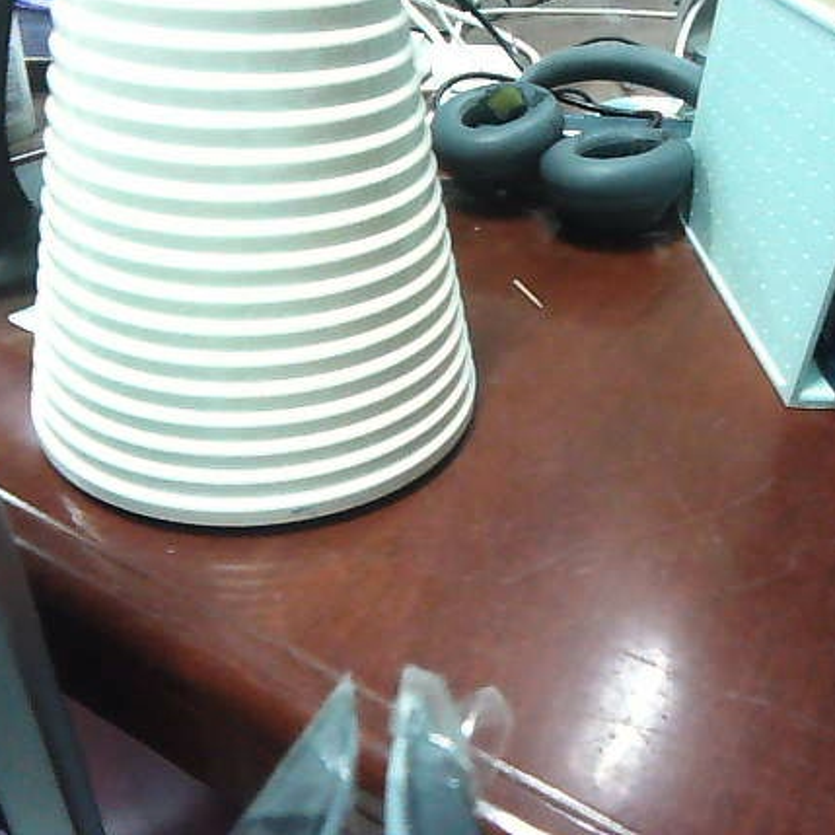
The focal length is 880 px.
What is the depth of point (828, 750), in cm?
23.9
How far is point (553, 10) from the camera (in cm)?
101.5
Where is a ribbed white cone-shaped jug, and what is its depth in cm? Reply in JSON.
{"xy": [240, 215], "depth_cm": 26.2}
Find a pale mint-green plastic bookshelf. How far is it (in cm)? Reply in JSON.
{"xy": [804, 156], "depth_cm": 37.2}
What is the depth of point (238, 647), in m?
0.260
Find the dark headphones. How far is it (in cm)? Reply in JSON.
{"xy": [571, 143], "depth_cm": 50.2}
